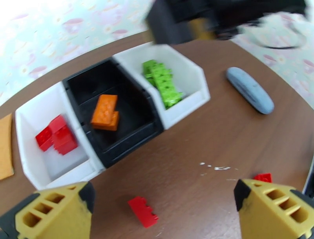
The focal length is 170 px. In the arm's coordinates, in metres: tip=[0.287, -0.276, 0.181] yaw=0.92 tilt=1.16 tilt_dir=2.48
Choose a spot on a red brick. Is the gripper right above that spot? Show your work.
Red brick: pixel (143, 211)
Where the gripper would land: (159, 214)
Gap right in the image ≈ -0.023 m
Gap up in the image ≈ 0.000 m
Image right, in the arm's axes = (cos(yaw), sin(yaw)) = (cos(0.92), sin(0.92)) = (0.606, 0.796)
Image up, in the arm's axes = (-sin(yaw), cos(yaw)) = (-0.796, 0.606)
Move = gap right × image right + gap up × image up = -0.023 × (0.606, 0.796) + 0.000 × (-0.796, 0.606) = (-0.014, -0.018) m
Goal = tip + move = (0.287, -0.276) + (-0.014, -0.018) = (0.273, -0.294) m
Length of the move = √((-0.014)² + (-0.018)²) = 0.023 m
Lined up (within 0.02 m)? 0.023 ≥ 0.02, so no
